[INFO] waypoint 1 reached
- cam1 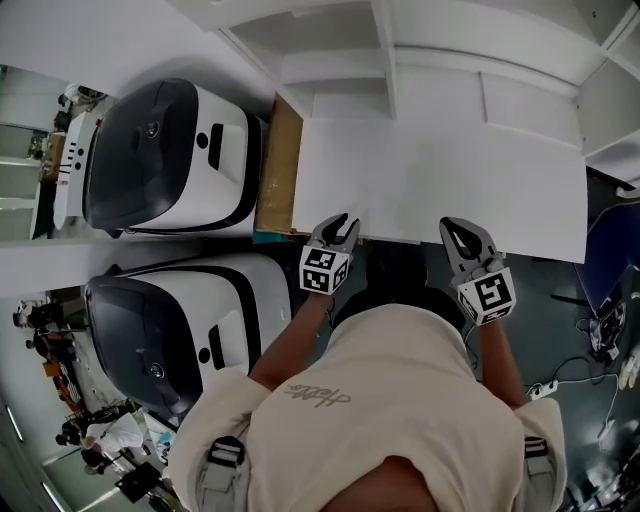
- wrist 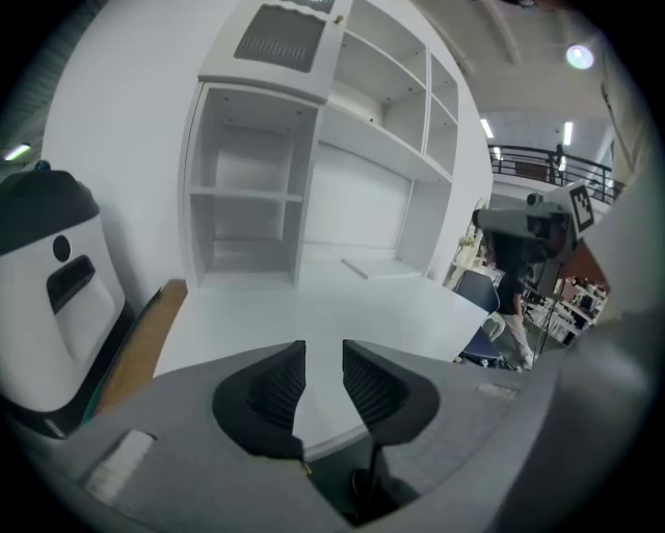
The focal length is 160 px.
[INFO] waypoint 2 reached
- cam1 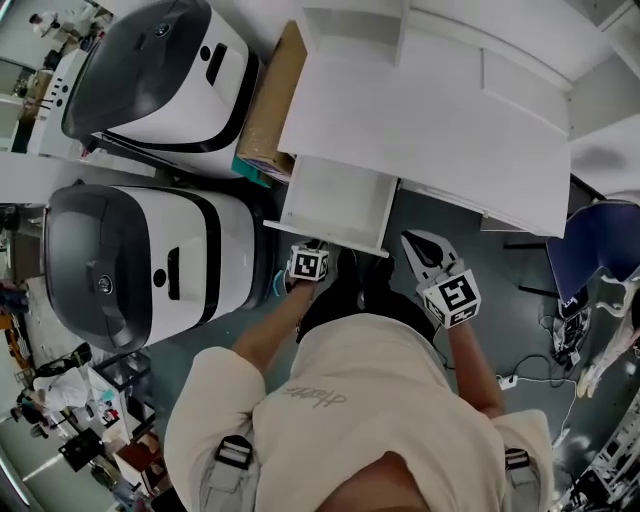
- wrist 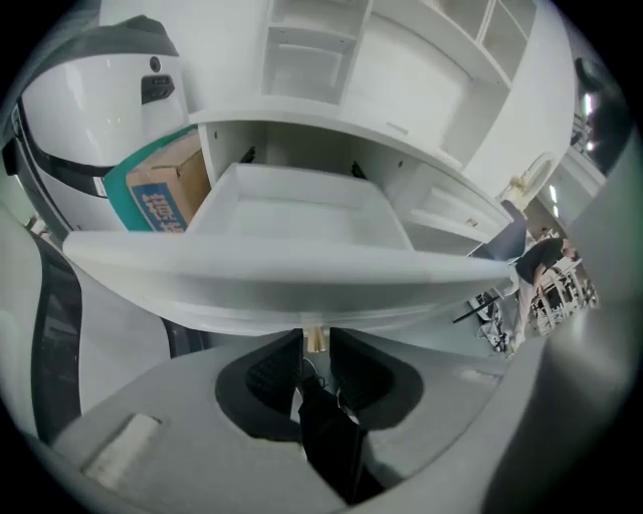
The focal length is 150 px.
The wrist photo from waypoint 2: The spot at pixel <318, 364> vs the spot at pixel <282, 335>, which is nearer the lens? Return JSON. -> {"result": "spot at pixel <282, 335>"}
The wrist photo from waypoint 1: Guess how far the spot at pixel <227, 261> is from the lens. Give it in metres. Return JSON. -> {"result_m": 0.498}
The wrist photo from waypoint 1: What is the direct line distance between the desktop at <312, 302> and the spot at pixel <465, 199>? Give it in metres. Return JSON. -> {"result_m": 1.688}
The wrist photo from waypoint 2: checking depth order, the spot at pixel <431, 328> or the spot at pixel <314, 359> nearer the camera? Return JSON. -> {"result": "spot at pixel <314, 359>"}
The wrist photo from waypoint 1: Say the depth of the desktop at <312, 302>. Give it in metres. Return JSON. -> {"result_m": 0.405}
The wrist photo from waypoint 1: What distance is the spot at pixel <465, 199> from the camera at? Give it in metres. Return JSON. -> {"result_m": 1.160}
